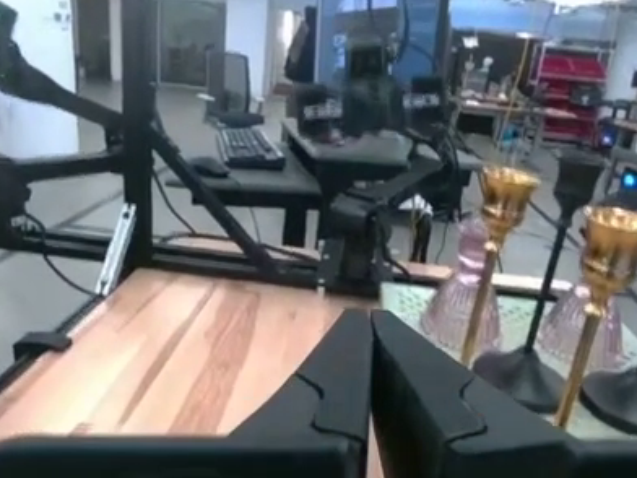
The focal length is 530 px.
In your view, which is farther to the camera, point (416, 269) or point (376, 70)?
point (416, 269)

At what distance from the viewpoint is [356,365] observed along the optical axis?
7.8cm

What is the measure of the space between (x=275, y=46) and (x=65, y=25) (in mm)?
1662

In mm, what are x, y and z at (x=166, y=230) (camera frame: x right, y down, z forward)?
(-268, -16, 935)

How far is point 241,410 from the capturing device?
0.570m

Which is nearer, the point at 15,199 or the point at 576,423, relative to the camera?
the point at 576,423

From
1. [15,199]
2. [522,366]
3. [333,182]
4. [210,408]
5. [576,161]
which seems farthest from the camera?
[333,182]

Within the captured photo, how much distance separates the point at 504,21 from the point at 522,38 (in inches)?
11.03

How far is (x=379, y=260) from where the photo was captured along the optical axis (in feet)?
2.884

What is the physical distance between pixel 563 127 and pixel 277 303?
5.190 metres

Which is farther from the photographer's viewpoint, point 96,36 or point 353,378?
point 96,36

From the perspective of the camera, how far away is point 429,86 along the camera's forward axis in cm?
65.5

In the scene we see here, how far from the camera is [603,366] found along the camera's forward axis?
0.432m

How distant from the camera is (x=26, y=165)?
862 mm

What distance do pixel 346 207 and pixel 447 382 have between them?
0.764 meters

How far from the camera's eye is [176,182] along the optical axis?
84.8 cm

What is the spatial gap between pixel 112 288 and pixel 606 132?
546.9 cm

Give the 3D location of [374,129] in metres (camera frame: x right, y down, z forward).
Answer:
(0.069, -0.134, 0.649)

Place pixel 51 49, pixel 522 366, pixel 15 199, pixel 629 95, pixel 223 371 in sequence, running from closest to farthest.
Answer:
pixel 522 366, pixel 223 371, pixel 15 199, pixel 51 49, pixel 629 95

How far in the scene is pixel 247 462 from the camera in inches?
1.39

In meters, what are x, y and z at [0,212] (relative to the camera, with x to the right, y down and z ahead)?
(-0.526, -0.044, 0.871)

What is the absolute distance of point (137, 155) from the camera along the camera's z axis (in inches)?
32.16
